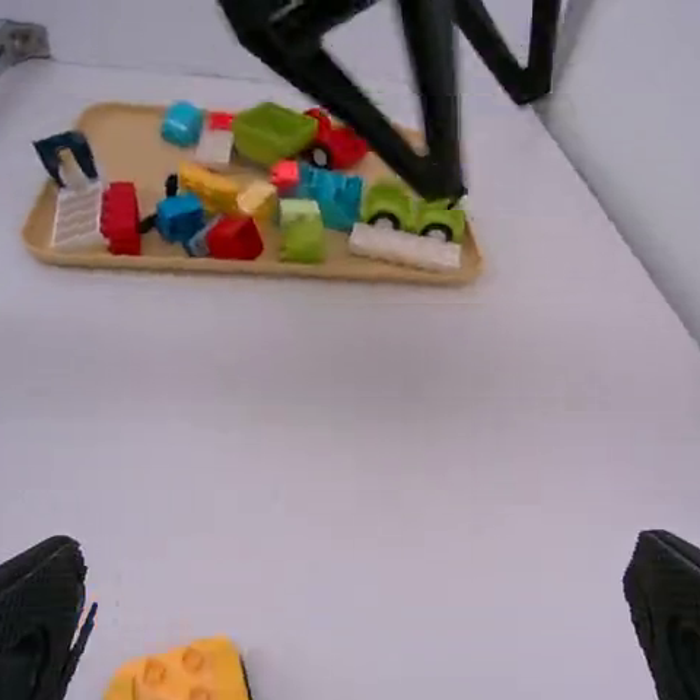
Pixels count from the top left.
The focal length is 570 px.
Laterally, the block located at x=394, y=247 lies away from the gripper tips by 3 centimetres right.
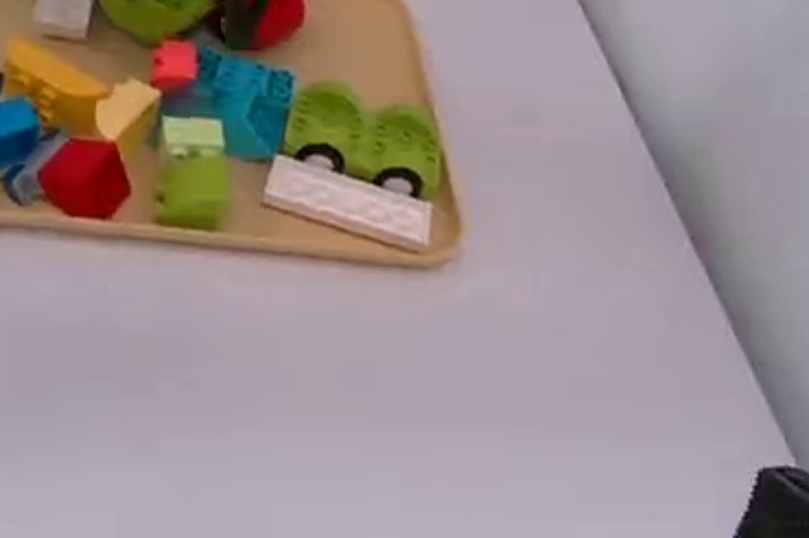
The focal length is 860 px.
Laterally, the small yellow block located at x=127, y=110 lies away from the gripper tips by 11 centimetres left.
